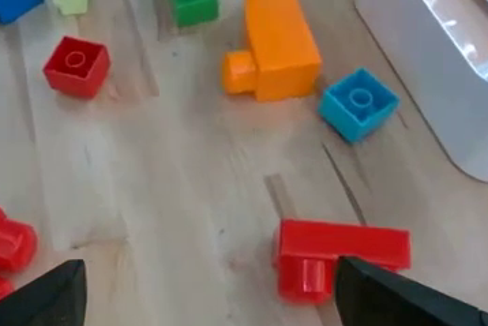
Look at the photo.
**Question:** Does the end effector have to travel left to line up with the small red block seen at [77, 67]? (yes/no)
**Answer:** yes

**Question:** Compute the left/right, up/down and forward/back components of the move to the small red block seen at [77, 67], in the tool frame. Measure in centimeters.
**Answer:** 7.8 centimeters to the left / 4.0 centimeters up / 20.7 centimeters forward

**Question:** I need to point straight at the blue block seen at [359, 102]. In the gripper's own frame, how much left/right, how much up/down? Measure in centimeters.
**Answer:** 10.0 centimeters to the right / 2.1 centimeters up

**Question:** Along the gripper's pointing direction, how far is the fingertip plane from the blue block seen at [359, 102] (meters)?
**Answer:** 0.182 meters

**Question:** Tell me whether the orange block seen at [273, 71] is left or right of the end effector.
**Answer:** right

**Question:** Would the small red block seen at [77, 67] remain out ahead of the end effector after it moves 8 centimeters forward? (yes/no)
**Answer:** yes

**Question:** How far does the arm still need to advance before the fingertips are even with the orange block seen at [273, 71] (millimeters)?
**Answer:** 185 millimeters

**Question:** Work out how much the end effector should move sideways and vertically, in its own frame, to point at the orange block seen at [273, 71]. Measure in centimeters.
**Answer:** 4.6 centimeters to the right / 3.9 centimeters up

